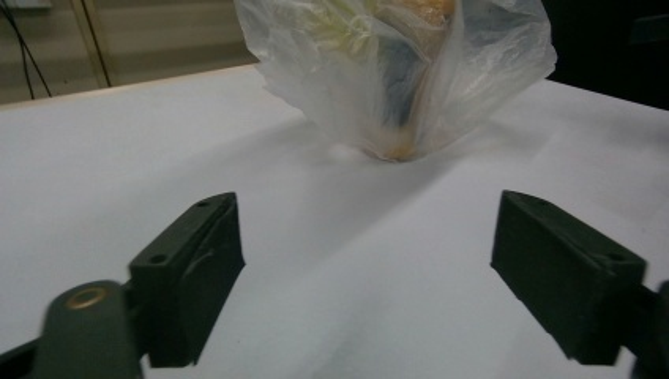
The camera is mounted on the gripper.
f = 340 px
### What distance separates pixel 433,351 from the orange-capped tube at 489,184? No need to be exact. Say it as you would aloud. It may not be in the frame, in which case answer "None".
None

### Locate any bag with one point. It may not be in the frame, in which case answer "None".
395,71

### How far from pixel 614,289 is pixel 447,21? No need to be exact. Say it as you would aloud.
twenty-three centimetres

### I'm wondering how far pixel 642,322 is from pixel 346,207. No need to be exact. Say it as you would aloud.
nineteen centimetres

